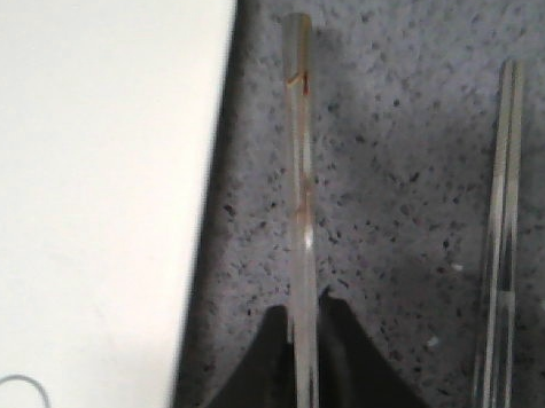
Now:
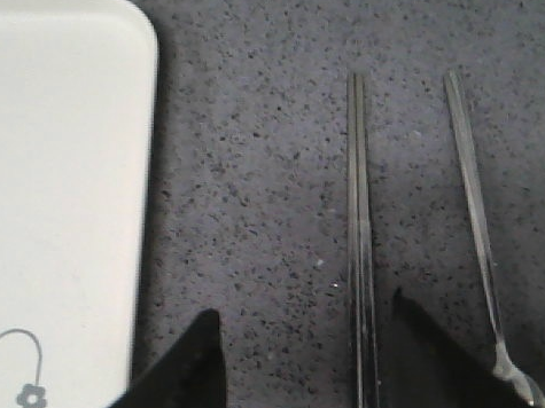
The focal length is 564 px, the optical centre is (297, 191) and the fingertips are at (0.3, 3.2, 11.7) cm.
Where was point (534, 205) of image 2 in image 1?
out of view
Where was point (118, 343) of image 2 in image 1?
out of view
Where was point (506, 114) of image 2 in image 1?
out of view
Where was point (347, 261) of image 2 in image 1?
[474, 346]
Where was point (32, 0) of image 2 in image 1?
out of view
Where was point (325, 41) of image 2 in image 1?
[475, 6]
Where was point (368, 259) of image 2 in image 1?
[507, 352]
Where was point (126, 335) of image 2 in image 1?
[163, 407]
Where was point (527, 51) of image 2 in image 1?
out of view
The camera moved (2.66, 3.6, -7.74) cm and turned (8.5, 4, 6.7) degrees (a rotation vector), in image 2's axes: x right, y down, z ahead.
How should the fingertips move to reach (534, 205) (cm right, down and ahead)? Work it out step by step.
Match in image 1: out of view, so can't triangulate
Depth ~ 25.7 cm
Right of the camera = (x - centre x) * depth / focal length = (534 - 297) * 25.7 / 564 = 10.8 cm
Down from the camera = (y - centre y) * depth / focal length = (205 - 191) * 25.7 / 564 = 0.6 cm
From the fingertips = (right, down, depth) - fingertips = (10.8, 0.6, 25.7) - (0.3, 3.2, 11.7) = (10.5, -2.6, 14.0) cm
Would the fingertips close on that exact spot? no
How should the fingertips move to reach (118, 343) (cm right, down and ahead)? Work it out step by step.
Match in image 1: out of view, so can't triangulate
Depth ~ 23.2 cm
Right of the camera = (x - centre x) * depth / focal length = (118 - 297) * 23.2 / 564 = -7.4 cm
Down from the camera = (y - centre y) * depth / focal length = (343 - 191) * 23.2 / 564 = 6.3 cm
From the fingertips = (right, down, depth) - fingertips = (-7.4, 6.3, 23.2) - (0.3, 3.2, 11.7) = (-7.7, 3.1, 11.5) cm
Would the fingertips close on that exact spot? no
